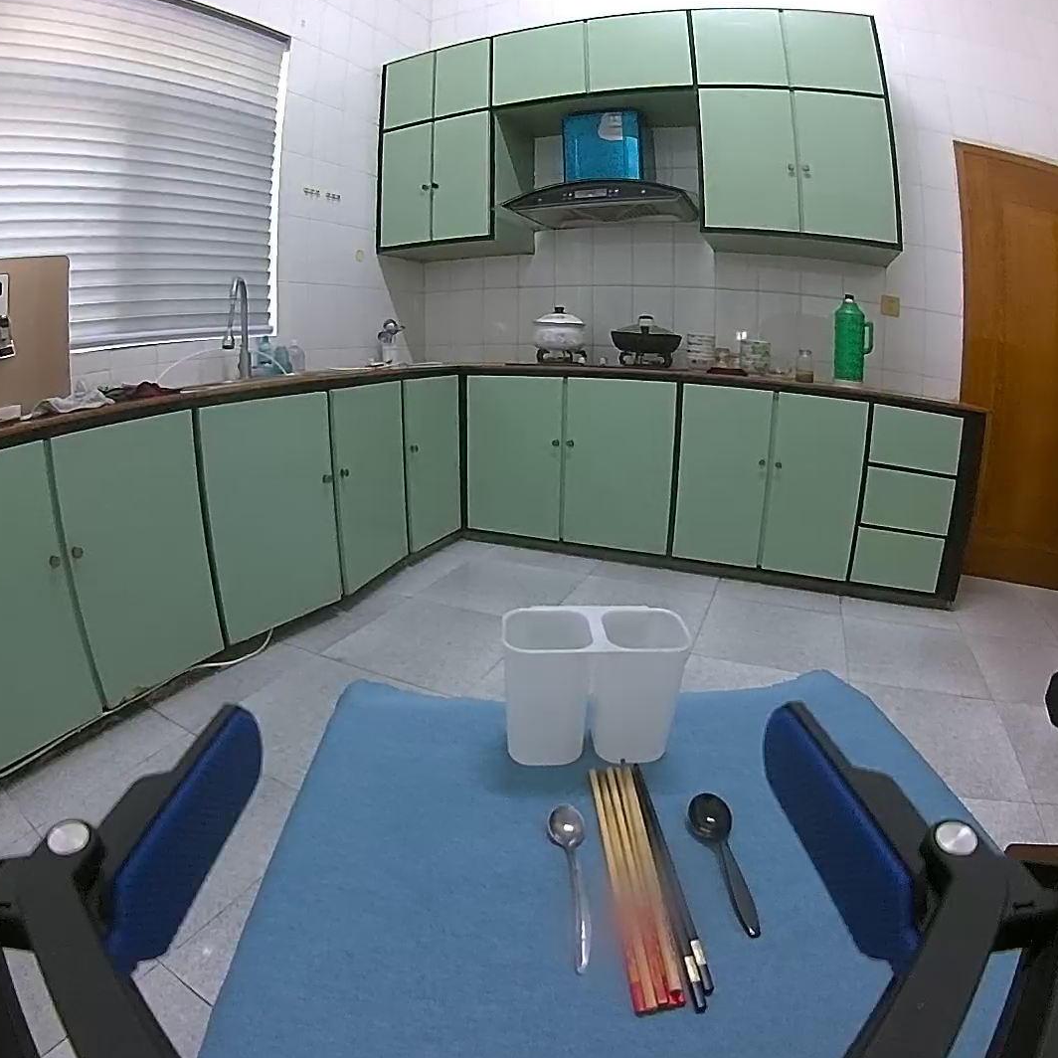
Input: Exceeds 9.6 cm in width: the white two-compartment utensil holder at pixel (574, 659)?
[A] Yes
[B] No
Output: [A] Yes
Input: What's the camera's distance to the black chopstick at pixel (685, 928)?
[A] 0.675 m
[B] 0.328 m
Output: [B] 0.328 m
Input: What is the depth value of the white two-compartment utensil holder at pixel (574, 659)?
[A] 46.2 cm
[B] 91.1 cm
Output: [A] 46.2 cm
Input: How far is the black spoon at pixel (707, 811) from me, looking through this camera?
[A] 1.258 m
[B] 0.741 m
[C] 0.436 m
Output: [C] 0.436 m
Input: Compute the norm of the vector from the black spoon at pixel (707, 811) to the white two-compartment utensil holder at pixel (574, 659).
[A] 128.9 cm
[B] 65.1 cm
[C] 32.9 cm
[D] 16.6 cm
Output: [D] 16.6 cm
